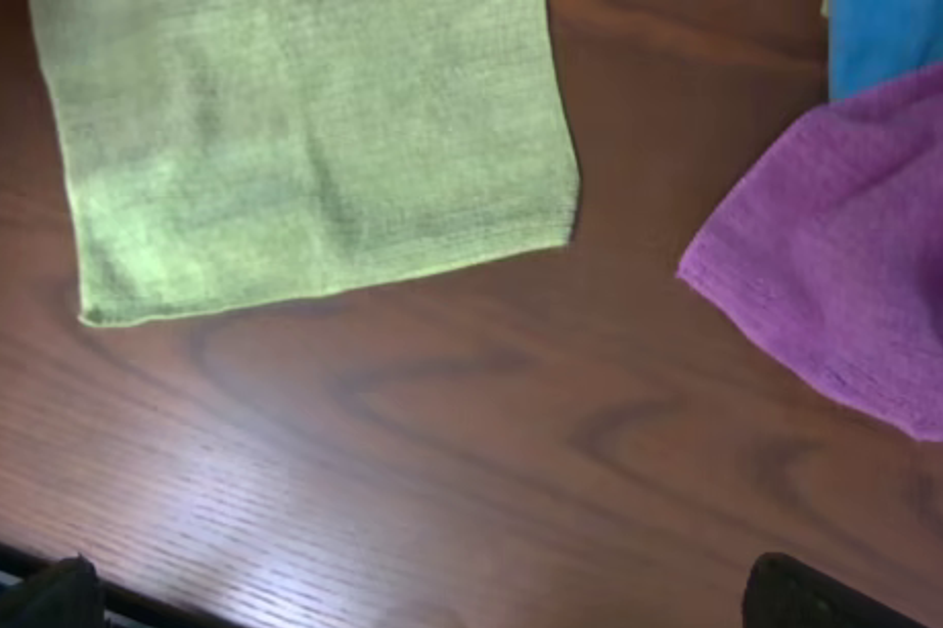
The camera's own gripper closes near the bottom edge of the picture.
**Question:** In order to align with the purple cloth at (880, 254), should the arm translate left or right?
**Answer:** Going by the photo, right.

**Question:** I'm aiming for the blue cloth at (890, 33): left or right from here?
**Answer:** Easy: right.

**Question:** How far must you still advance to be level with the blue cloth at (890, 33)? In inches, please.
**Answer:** 11.0 inches.

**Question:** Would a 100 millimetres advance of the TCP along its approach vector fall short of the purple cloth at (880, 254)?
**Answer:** yes

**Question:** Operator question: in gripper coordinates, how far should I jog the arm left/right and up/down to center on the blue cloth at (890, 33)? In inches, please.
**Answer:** It's 8.9 inches to the right and 3.3 inches up.

